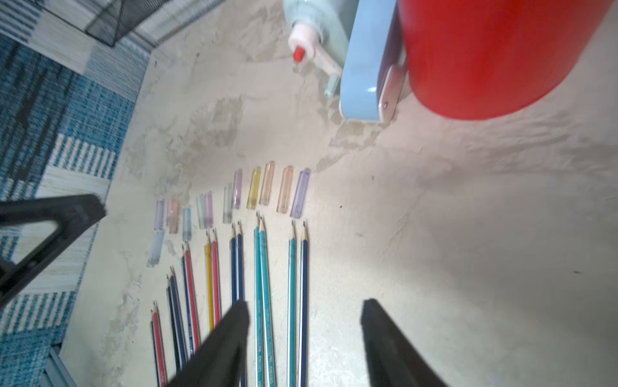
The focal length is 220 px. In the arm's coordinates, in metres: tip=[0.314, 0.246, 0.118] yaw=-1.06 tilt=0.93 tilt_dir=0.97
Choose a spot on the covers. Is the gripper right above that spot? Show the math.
Covers: pixel (267, 187)
Spot straight below the gripper: (370, 296)
Error right in the picture: about -0.113 m
Error up in the picture: about 0.108 m
Picture right, in the arm's axes = (cos(yaw), sin(yaw)) = (cos(-1.06), sin(-1.06)) = (0.489, -0.872)
Picture up, in the arm's axes = (-sin(yaw), cos(yaw)) = (0.872, 0.489)
Move = error right * picture right + error up * picture up = -0.113 * (0.489, -0.872) + 0.108 * (0.872, 0.489) = (0.039, 0.151) m
New position = tip + move = (0.314, 0.246) + (0.039, 0.151) = (0.353, 0.397) m
Length of the move = sqrt(0.039^2 + 0.151^2) = 0.156 m
Lined up (within 0.02 m)? 0.156 >= 0.02, so no
